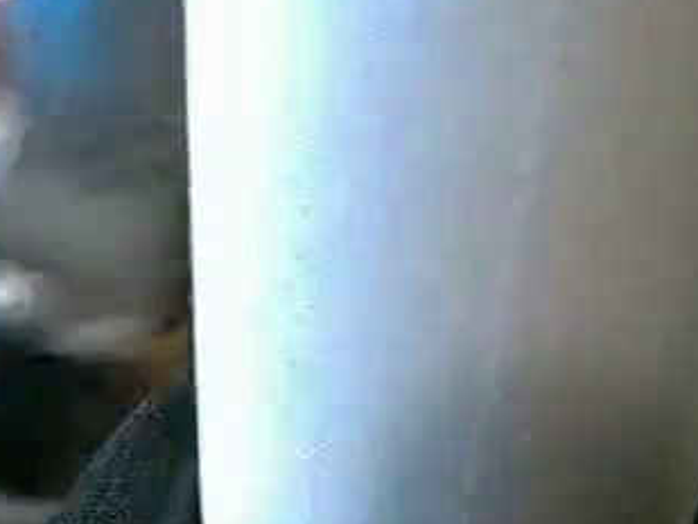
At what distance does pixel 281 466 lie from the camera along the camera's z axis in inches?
2.46

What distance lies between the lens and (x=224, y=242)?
0.06 metres

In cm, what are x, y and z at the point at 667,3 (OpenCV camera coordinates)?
(1.6, -1.3, 4.7)

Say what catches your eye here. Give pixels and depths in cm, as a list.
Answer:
- leg [489,240]: 5.2 cm

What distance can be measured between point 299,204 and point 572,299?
1.7 centimetres

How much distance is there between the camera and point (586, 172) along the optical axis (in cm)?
5.0

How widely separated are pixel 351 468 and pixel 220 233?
0.02m

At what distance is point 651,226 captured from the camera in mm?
52

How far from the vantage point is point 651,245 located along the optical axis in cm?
5.3

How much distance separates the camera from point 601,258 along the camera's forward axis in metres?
0.05

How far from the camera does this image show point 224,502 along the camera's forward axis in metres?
0.07

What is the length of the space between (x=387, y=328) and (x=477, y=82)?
16mm

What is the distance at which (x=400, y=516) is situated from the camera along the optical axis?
60mm

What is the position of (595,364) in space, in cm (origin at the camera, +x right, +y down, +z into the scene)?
(1.5, 0.6, 5.5)
